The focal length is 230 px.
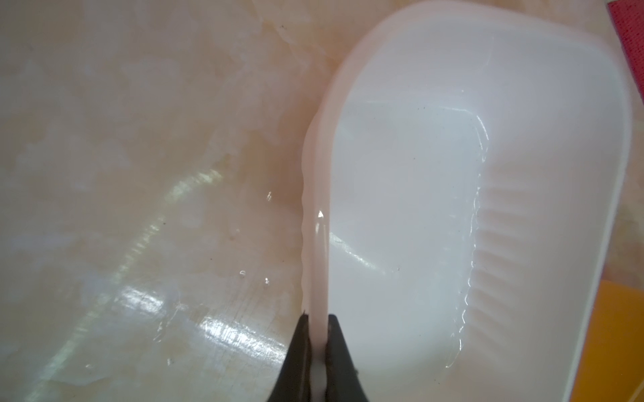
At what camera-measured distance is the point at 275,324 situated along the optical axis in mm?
145

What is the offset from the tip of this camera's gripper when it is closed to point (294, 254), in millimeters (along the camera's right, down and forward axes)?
(-14, -18, 46)

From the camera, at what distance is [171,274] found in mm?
122

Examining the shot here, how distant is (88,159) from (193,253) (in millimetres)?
61

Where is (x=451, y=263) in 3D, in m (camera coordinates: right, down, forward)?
(0.103, 0.048, 0.174)

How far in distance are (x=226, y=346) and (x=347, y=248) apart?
93mm

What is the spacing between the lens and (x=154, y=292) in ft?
0.396

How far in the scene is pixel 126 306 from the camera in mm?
118

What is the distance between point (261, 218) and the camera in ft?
0.429

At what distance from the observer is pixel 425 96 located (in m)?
0.142

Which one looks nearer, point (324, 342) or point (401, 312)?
point (324, 342)

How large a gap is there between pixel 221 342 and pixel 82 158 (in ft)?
0.378

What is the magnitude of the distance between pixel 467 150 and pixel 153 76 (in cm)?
19.1

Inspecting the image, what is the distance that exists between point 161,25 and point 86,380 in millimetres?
172

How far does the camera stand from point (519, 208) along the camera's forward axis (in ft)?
0.522

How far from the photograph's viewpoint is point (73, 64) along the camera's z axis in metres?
0.096

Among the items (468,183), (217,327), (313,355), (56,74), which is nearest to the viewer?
(313,355)

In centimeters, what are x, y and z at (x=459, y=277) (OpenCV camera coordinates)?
(11.1, 6.0, 17.7)

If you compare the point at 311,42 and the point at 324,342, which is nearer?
the point at 324,342

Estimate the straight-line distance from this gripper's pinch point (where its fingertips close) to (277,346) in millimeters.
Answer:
73

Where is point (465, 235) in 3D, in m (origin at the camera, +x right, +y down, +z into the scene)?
(0.112, 0.028, 0.172)

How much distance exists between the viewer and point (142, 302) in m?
0.120

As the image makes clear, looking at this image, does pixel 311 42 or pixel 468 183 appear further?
pixel 468 183

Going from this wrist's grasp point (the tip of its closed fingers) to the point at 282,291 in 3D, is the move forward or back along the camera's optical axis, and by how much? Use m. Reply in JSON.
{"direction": "forward", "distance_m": 0.048}

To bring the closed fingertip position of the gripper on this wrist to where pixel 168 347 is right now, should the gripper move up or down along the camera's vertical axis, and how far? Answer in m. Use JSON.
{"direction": "down", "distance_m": 0.029}

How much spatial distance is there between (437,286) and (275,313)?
0.409ft

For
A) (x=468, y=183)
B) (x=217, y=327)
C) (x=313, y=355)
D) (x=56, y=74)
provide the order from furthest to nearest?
(x=468, y=183), (x=217, y=327), (x=56, y=74), (x=313, y=355)
